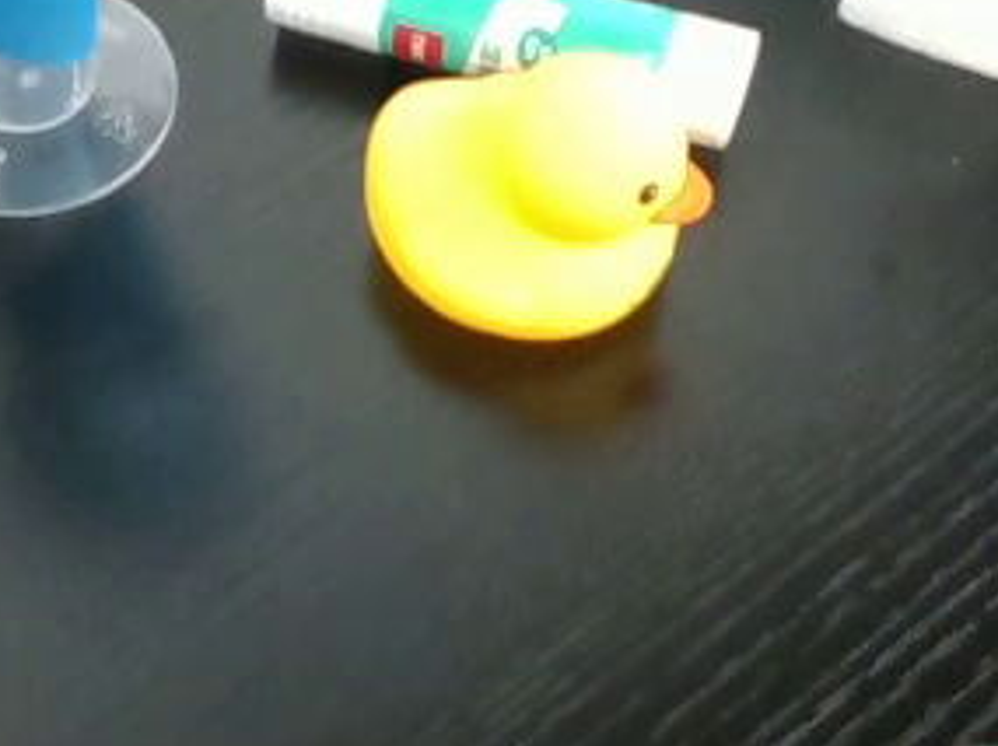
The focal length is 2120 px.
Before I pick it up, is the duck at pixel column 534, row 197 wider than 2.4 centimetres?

yes

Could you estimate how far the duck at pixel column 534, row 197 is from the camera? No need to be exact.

13 inches

